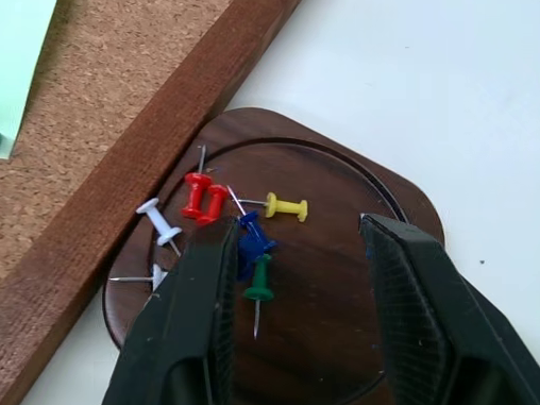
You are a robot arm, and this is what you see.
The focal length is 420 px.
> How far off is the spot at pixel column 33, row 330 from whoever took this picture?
approximately 100mm
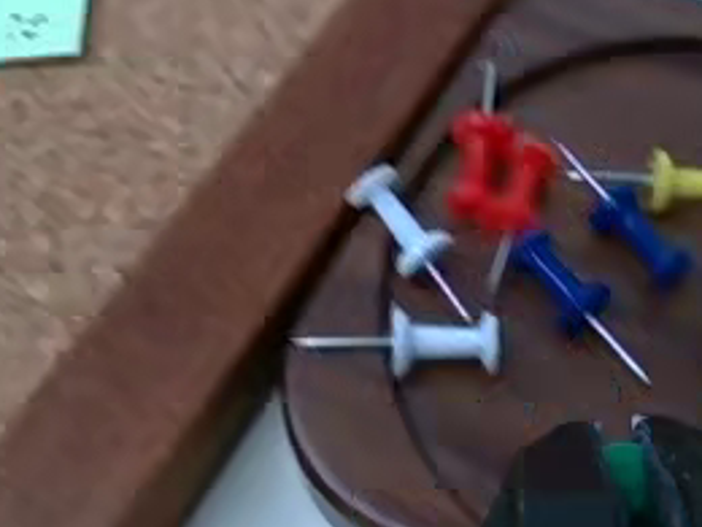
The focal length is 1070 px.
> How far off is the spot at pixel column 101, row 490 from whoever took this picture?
approximately 116mm
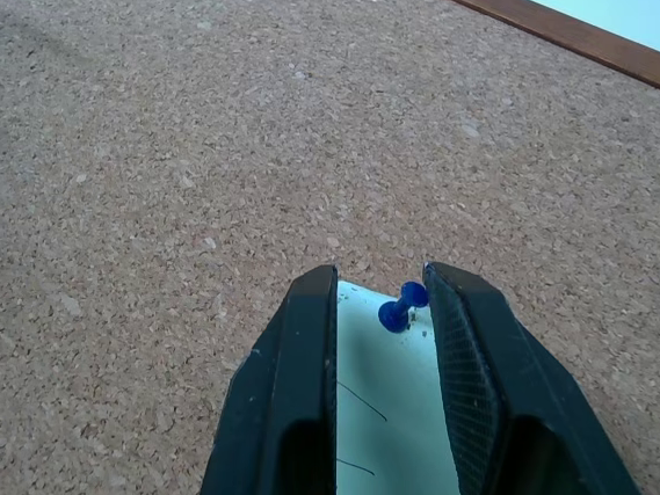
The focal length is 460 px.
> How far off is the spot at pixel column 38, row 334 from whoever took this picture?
approximately 121mm
